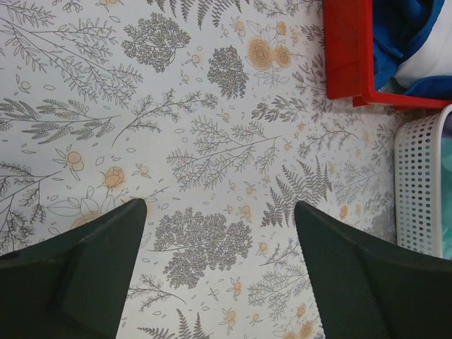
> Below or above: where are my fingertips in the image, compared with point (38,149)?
The fingertips appear below point (38,149) in the image.
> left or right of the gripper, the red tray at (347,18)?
right
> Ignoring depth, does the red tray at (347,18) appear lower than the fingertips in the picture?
No.
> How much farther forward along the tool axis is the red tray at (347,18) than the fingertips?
12.7 in along the approach axis.
